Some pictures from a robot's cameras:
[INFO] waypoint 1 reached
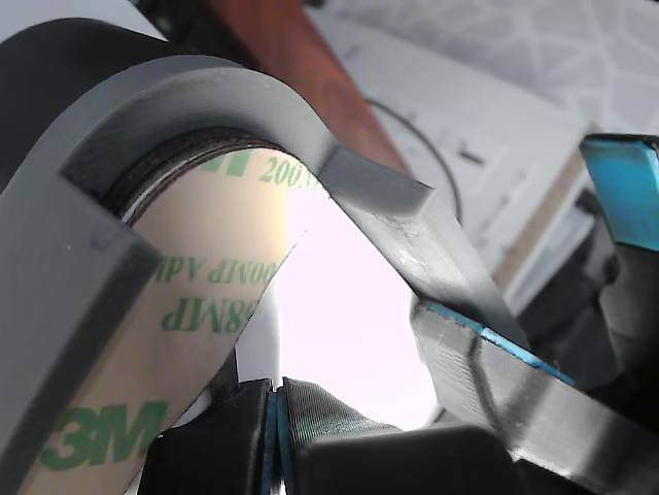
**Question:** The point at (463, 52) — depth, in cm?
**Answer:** 201 cm

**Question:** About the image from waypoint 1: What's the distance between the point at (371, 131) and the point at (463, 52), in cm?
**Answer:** 146 cm

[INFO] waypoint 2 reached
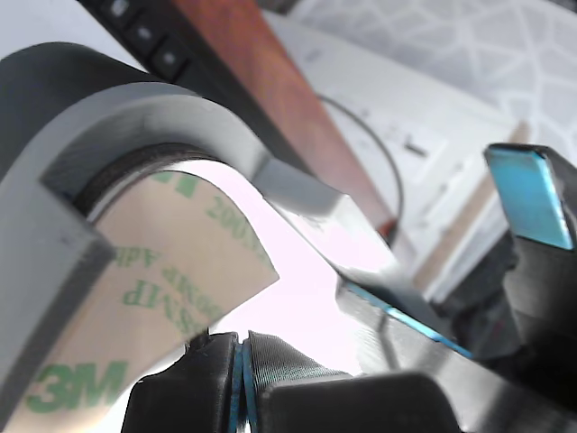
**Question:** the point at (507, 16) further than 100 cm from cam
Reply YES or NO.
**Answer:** YES

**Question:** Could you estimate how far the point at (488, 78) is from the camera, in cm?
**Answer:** 201 cm

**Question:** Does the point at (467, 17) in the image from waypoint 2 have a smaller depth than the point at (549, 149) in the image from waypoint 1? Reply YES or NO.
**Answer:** NO

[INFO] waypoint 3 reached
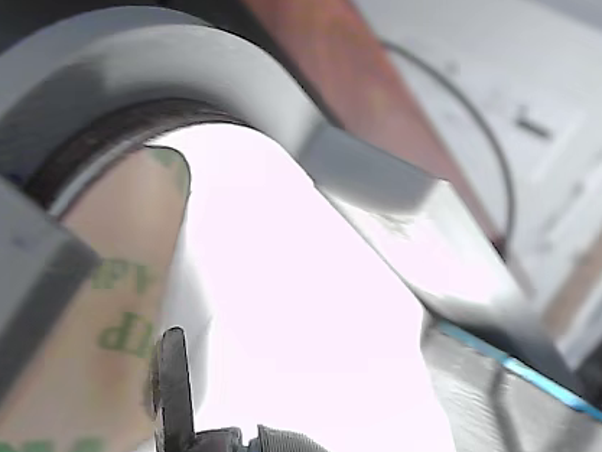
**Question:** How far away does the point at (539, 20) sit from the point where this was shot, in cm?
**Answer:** 186 cm

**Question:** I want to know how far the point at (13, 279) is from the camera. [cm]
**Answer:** 9 cm

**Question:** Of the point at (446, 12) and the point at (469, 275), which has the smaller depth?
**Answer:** the point at (469, 275)

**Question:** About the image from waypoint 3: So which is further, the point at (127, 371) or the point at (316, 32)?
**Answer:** the point at (316, 32)

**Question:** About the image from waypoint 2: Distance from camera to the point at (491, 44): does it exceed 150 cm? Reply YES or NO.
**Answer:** YES

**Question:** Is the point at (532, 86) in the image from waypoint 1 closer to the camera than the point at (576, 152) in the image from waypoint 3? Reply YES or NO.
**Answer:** NO

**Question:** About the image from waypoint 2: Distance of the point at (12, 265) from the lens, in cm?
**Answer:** 9 cm

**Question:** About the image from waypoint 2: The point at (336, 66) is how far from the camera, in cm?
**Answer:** 188 cm

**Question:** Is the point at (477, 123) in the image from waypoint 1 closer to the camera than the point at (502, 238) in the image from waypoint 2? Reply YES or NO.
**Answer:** YES

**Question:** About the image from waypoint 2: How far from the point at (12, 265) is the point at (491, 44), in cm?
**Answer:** 219 cm

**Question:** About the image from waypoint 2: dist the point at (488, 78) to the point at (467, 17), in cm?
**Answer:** 26 cm

